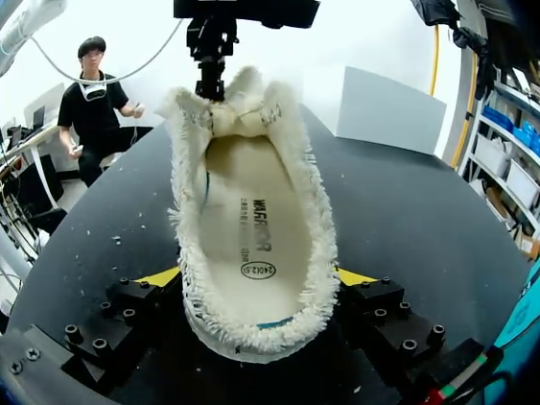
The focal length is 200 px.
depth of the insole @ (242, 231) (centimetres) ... 12.1
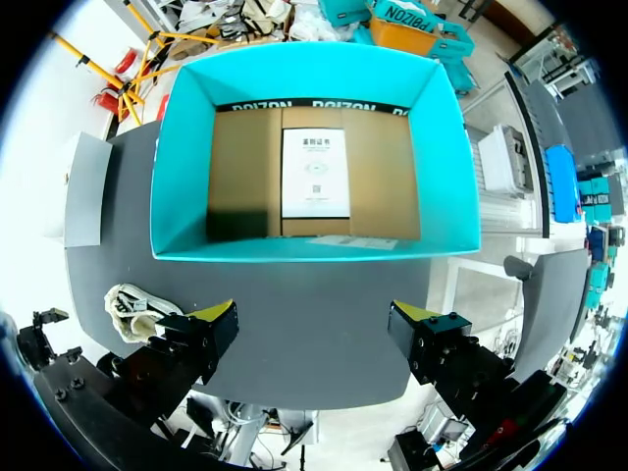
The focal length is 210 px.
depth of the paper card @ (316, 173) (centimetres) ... 34.5
